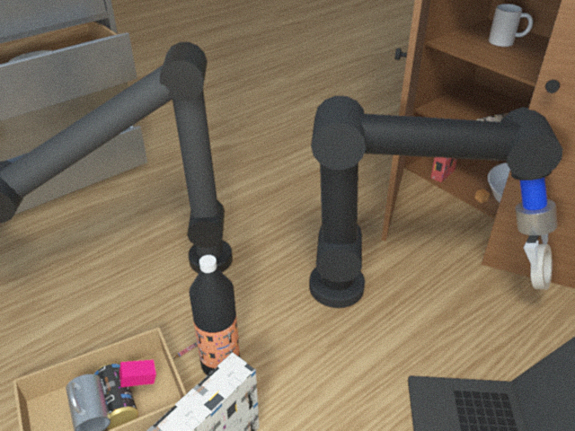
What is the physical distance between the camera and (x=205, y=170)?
4.136ft

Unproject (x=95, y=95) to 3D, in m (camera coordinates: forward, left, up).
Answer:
(1.621, 0.564, 0.353)

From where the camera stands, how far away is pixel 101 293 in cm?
138.8

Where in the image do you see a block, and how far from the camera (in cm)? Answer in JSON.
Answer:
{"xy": [137, 373], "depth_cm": 110.5}

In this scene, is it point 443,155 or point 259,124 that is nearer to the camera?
point 443,155

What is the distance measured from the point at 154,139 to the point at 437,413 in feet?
4.369

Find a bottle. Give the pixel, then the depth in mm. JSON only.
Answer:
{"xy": [214, 315], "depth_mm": 1062}

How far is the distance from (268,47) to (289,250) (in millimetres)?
1430

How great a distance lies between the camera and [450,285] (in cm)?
140.5

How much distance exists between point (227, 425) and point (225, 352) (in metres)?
0.183

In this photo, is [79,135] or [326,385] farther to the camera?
[326,385]

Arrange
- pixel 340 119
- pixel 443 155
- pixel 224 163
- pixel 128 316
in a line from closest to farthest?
pixel 340 119 < pixel 443 155 < pixel 128 316 < pixel 224 163

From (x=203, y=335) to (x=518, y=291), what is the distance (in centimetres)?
80.6

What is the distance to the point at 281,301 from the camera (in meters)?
1.366

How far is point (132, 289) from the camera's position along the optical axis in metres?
1.397

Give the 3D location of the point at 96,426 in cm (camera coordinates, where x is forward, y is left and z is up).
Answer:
(105.3, 36.5, -40.4)

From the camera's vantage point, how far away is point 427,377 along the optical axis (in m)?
1.180

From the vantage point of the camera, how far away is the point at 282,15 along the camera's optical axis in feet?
9.682

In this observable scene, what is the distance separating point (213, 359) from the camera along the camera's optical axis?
3.767 feet
